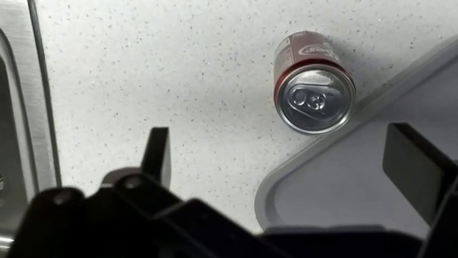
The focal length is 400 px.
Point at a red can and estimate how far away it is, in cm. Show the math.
Position in the image: (314, 85)
Endpoints: (275, 105), (341, 65)
Apparent size = √((341 − 275)² + (105 − 65)²) = 77 px
True size ≈ 5.1 cm
Depth = focal length × true size / apparent size = 400 × 5.1 / 77 = 26.5 cm
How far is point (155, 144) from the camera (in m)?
0.14
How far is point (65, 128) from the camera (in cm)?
43.9
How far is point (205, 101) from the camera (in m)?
0.40
